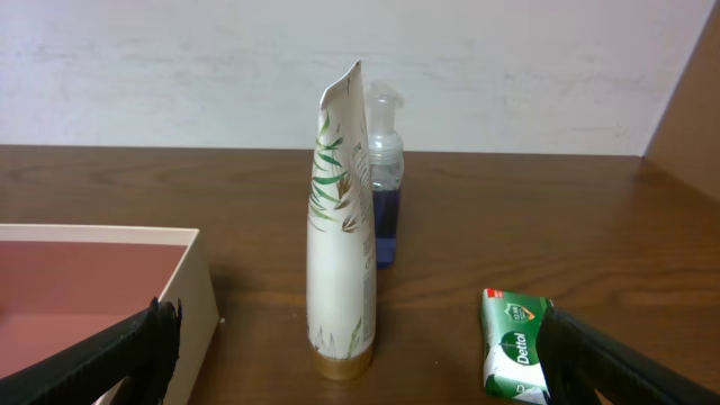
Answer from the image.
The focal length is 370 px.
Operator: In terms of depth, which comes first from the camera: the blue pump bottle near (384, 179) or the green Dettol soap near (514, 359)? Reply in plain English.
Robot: Of the blue pump bottle near (384, 179) and the green Dettol soap near (514, 359), the camera is closer to the green Dettol soap.
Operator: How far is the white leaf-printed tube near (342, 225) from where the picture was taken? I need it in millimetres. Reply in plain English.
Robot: The white leaf-printed tube near (342, 225) sits 199 millimetres from the camera.
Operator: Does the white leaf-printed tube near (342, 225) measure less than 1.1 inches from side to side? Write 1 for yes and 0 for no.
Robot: 0
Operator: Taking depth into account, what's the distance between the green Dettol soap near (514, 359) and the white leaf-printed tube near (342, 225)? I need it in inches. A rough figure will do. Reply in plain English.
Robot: The distance separating the green Dettol soap near (514, 359) and the white leaf-printed tube near (342, 225) is roughly 6 inches.
